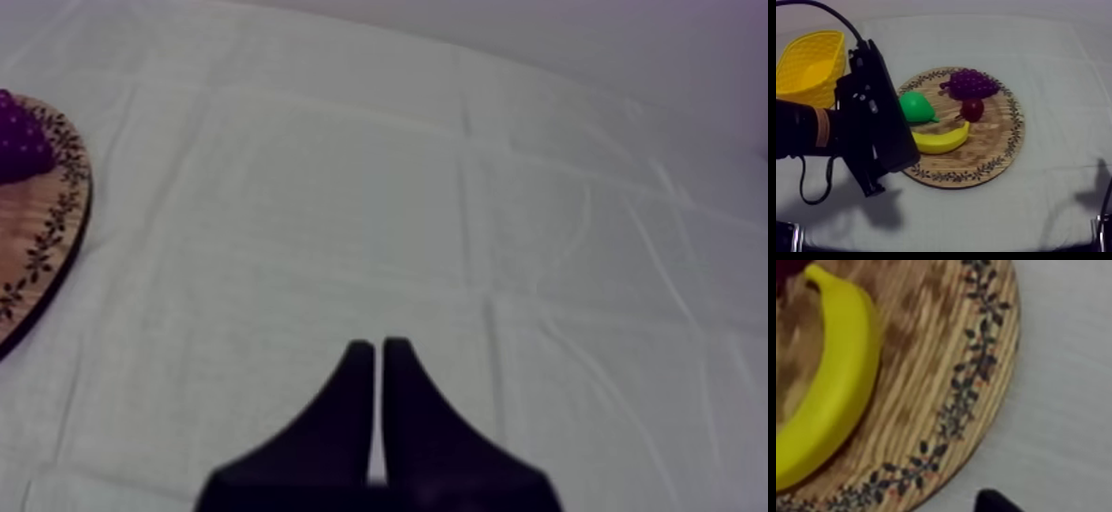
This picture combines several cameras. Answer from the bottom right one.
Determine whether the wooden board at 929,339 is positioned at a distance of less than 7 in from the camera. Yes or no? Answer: no
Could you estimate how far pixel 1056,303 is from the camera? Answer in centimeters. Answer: 32.3
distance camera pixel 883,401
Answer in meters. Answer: 0.304
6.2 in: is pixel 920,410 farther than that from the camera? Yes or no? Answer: yes
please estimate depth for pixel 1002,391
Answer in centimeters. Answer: 29.2
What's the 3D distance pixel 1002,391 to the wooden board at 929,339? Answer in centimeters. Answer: 6.1
